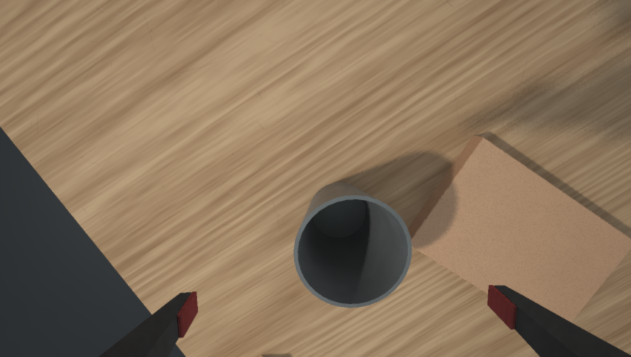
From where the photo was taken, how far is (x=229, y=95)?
350 millimetres

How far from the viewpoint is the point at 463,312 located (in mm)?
398

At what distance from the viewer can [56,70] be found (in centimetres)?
34.1

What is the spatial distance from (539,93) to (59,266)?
1.297 metres

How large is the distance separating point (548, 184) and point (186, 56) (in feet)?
1.186

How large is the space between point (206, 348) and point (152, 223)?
0.483 ft

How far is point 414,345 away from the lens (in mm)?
404

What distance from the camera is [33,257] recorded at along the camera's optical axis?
111.2cm

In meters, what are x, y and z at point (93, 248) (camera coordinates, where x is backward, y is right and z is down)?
(-1.112, -0.668, 0.209)

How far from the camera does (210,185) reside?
1.198 ft

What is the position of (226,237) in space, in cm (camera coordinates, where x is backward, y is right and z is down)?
(-37.5, -9.0, 6.0)

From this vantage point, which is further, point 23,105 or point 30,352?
point 30,352

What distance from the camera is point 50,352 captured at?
1169 mm

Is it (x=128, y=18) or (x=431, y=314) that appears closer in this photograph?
(x=128, y=18)

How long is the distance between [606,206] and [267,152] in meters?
0.351

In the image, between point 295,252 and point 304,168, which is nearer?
point 295,252

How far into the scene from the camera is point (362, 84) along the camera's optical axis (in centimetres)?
35.2
